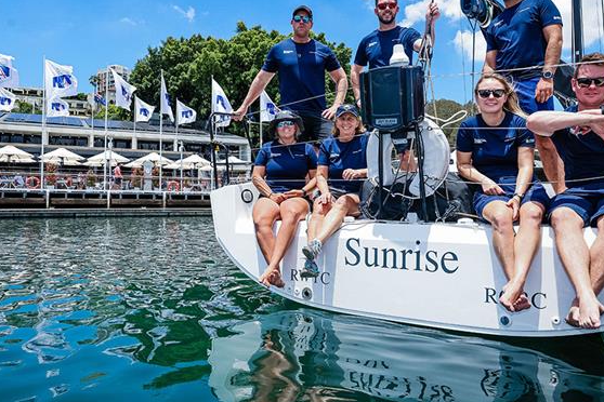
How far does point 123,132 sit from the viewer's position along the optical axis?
39.6 meters

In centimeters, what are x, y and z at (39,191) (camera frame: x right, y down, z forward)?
(-1268, -46, 2538)

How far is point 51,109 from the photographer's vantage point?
1033 inches

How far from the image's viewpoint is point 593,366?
320 cm

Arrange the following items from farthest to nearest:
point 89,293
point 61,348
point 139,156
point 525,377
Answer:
point 139,156 > point 89,293 > point 61,348 > point 525,377

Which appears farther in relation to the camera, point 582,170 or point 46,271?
point 46,271

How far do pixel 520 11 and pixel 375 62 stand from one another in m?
1.31

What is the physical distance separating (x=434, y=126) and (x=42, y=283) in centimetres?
499

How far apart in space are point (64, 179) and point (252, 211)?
2530cm

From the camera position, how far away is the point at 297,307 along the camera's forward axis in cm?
476

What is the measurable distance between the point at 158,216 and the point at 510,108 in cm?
2121

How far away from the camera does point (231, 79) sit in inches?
1412

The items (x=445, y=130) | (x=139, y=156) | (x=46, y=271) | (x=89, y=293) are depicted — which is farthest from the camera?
(x=139, y=156)

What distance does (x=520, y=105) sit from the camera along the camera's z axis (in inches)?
158

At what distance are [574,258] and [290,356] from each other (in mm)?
1811

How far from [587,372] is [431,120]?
6.35 ft

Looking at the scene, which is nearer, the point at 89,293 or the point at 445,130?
the point at 445,130

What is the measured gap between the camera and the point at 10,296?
549cm

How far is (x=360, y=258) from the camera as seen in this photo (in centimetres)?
386

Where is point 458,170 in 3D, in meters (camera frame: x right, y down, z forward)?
(1.19, -0.24, 3.97)

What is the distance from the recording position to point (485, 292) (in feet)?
10.8

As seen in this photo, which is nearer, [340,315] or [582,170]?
[582,170]

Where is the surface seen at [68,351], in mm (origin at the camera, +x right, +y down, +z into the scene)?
(-1579, 1020, 3601)
